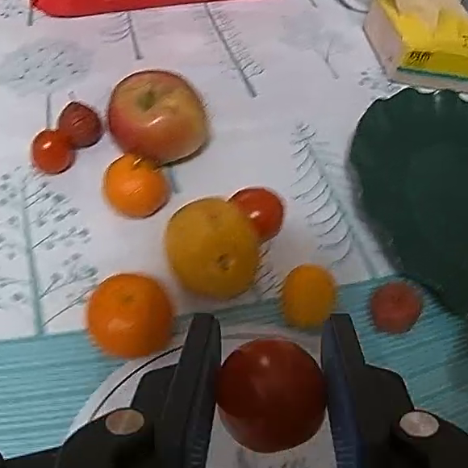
Would the horizontal pixel coordinate of the centre be smaller than that of the yellow tissue pack?
Answer:
yes
Reading this photo left to right like a line of text, which comes first, the red tomato at (x=272, y=403) or the yellow tissue pack?
Answer:
the red tomato
In image pixel coordinates, with x growing rightward, does the apple have a larger x value than the red tomato at (x=272, y=403)?
Answer:
no
To centre the apple by trimming the frame, which side should I trim, left or right?
Answer:
right
If someone viewed this photo upside down, would the yellow tissue pack look higher than the red tomato at (x=272, y=403) to them?
Answer:
no
